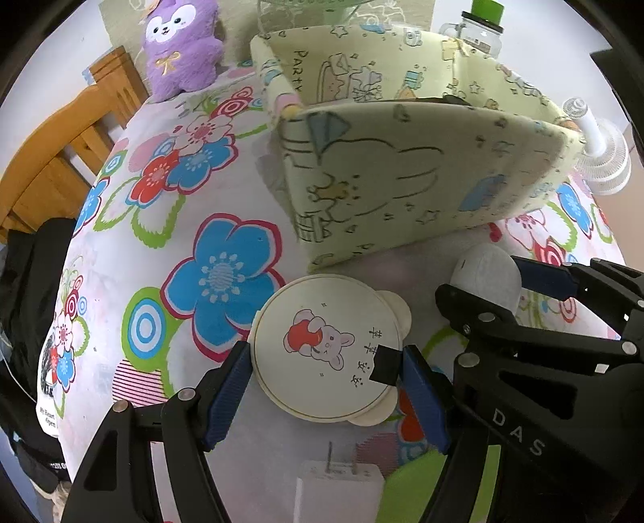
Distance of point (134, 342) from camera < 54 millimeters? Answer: No.
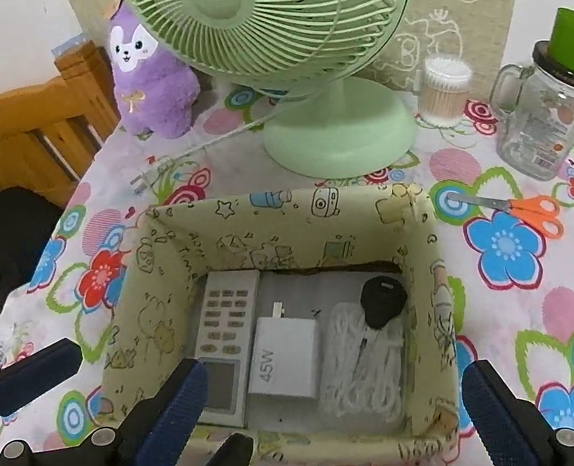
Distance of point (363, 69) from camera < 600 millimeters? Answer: Yes.
